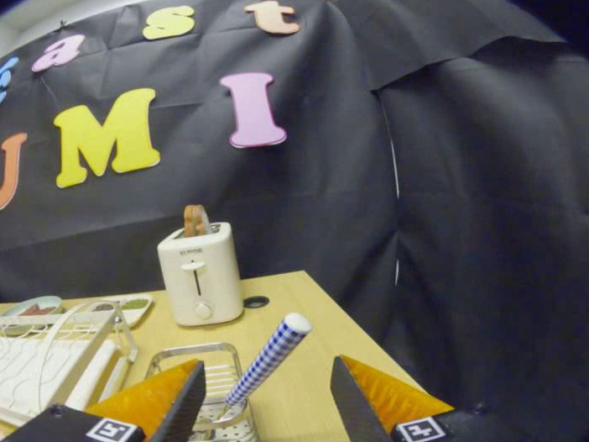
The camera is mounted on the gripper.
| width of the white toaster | 12.2 cm |
